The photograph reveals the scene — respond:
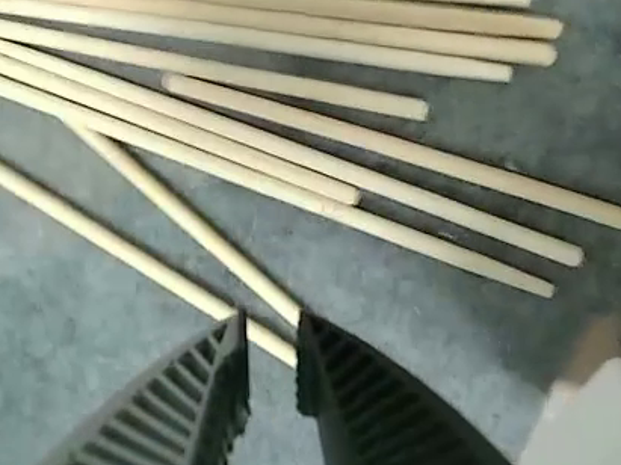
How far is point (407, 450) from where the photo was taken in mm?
93

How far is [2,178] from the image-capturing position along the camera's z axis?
234mm

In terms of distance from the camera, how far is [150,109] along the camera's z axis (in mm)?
212

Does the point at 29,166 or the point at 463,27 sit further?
the point at 29,166

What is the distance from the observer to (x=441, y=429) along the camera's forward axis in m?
0.097

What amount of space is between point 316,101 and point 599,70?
7.7 cm

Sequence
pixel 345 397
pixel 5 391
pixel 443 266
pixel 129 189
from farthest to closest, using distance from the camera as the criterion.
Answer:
1. pixel 5 391
2. pixel 129 189
3. pixel 443 266
4. pixel 345 397

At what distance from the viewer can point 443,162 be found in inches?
7.68

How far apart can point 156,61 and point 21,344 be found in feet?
0.391

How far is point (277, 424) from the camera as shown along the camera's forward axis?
23.2 centimetres

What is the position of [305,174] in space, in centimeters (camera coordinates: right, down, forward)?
(-0.1, -1.8, 20.6)

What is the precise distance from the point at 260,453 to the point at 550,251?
0.119m

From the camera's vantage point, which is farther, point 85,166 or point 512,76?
point 85,166

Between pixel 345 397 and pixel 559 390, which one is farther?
pixel 559 390

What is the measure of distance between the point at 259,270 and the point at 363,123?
5.8 cm

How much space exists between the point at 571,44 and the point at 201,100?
10.7 cm

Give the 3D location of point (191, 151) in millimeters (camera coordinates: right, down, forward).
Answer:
(-38, -26, 214)

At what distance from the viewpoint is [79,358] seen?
0.247m

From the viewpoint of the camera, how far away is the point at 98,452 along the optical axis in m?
0.092

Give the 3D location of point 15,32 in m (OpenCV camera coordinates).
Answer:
(-0.094, -0.064, 0.216)

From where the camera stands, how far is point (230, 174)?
214 millimetres

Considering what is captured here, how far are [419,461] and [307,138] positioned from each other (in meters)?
0.130

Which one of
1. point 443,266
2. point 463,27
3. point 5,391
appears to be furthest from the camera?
point 5,391
